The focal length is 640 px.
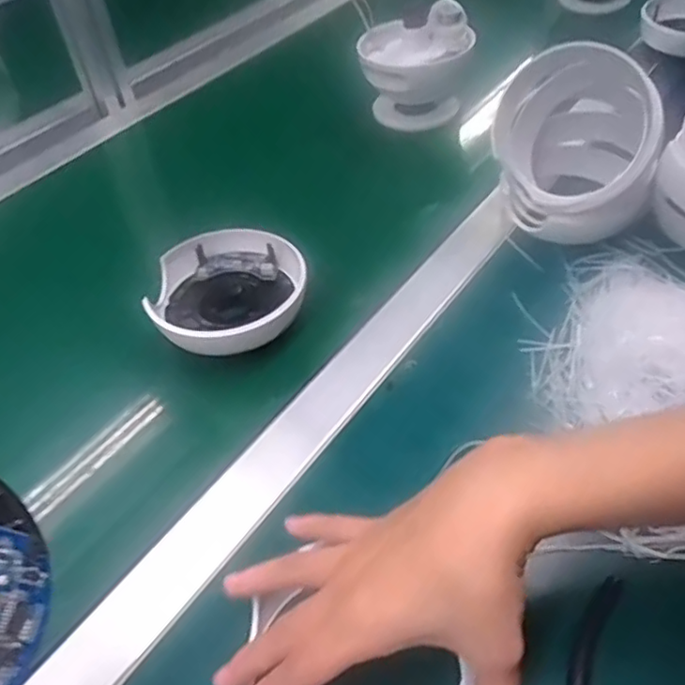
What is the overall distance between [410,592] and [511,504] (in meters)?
0.05

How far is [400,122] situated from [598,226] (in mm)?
285

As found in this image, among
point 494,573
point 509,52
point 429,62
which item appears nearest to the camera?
point 494,573

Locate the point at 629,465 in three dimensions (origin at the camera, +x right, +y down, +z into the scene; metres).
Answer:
(0.112, 0.048, 0.250)

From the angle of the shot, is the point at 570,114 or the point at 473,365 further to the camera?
the point at 570,114

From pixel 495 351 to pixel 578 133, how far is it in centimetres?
24.7

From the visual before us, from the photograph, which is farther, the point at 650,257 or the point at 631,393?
the point at 650,257

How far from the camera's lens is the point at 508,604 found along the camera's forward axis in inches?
9.81

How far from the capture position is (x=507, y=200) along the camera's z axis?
0.55m

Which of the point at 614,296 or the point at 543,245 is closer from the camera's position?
the point at 614,296

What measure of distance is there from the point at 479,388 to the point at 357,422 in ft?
0.29

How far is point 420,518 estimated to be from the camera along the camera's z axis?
261mm

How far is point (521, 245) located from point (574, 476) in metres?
0.32

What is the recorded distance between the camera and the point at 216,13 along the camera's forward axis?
1923mm

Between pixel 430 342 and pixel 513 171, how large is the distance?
181 millimetres

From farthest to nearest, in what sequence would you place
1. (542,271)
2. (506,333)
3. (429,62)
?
1. (429,62)
2. (542,271)
3. (506,333)

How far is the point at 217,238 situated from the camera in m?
0.51

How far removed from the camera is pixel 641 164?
473 mm

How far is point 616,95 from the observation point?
1.741 ft

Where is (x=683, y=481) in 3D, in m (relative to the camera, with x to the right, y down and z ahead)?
(0.136, 0.056, 0.255)

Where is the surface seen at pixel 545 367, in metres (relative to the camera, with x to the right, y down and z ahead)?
(0.140, 0.017, 0.439)

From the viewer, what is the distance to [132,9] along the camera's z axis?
6.478 feet

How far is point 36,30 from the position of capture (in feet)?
3.14
